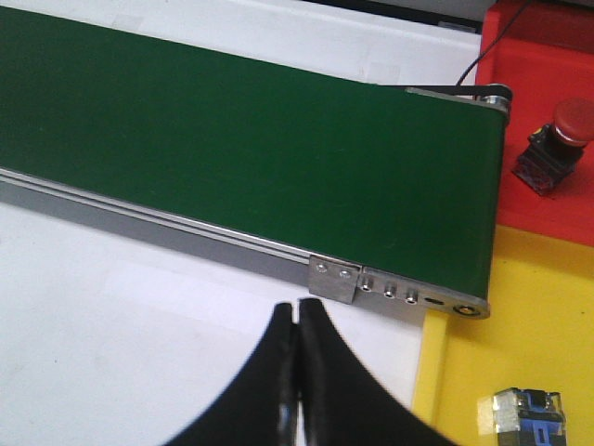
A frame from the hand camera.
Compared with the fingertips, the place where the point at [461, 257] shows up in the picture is higher.
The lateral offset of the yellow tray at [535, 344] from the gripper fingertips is 7 inches right.
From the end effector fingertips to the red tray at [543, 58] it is 18 inches.
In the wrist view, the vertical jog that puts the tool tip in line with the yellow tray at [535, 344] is 5 inches down.
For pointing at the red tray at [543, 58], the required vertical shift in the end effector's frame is up.
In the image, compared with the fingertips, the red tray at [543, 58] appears higher.
